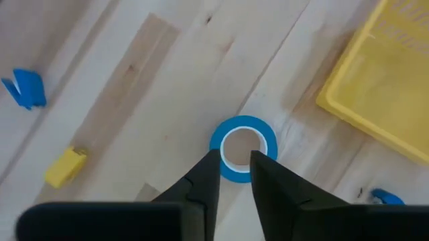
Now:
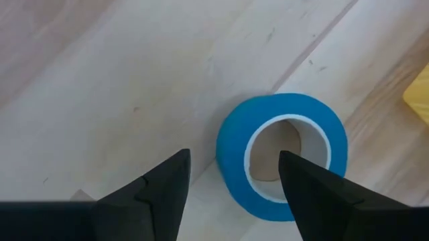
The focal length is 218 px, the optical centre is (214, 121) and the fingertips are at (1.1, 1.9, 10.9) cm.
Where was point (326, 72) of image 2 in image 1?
[266, 97]
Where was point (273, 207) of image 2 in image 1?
[235, 175]
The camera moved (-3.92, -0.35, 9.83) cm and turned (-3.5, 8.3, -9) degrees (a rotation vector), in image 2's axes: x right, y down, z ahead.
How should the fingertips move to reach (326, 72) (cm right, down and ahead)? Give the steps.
Same point in image 1: (266, 97)
Lens distortion: small
With the camera's turn undone = (266, 97) rotated by (3.5, -8.3, 9) degrees = (238, 90)
Disparity in x = 238 − 326 = -88 px
Pixels from centre = 238 − 214 = 24 px
Depth = (focal length × move right − pixels from centre × move ahead) ÷ disparity = (218 × (-3.92) − 24 × 9.83) ÷ (-88) = (-854.56 − 235.92) ÷ (-88) = -1090.48 ÷ (-88) = 12.4 cm
Right of the camera = (x − centre x) × depth ÷ focal length = (326 − 214) × 12.4 ÷ 218 = 6.4 cm
Down from the camera = (y − centre y) × depth ÷ focal length = (72 − 121) × 12.4 ÷ 218 = -2.8 cm
Offset = (right, down, depth) − fingertips = (6.4, -2.8, 12.4) − (1.1, 1.9, 10.9) = (5.3, -4.7, 1.5) cm
Would the fingertips close on that exact spot? no
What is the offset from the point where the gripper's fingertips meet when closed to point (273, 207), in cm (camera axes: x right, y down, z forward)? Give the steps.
Same point in image 1: (235, 175)
Lens distortion: small
With the camera's turn undone = (235, 175) rotated by (3.5, -8.3, 9) degrees = (196, 161)
Disparity in x = 196 − 273 = -77 px
Pixels from centre = 196 − 214 = -18 px
Depth = (focal length × move right − pixels from centre × move ahead) ÷ disparity = (218 × (-3.92) − (-18) × 9.83) ÷ (-77) = (-854.56 − (-176.94)) ÷ (-77) = -677.62 ÷ (-77) = 8.8 cm
Right of the camera = (x − centre x) × depth ÷ focal length = (273 − 214) × 8.8 ÷ 218 = 2.4 cm
Down from the camera = (y − centre y) × depth ÷ focal length = (207 − 121) × 8.8 ÷ 218 = 3.5 cm
Offset = (right, down, depth) − fingertips = (2.4, 3.5, 8.8) − (1.1, 1.9, 10.9) = (1.3, 1.6, -2.1) cm
Would the fingertips close on that exact spot? maybe
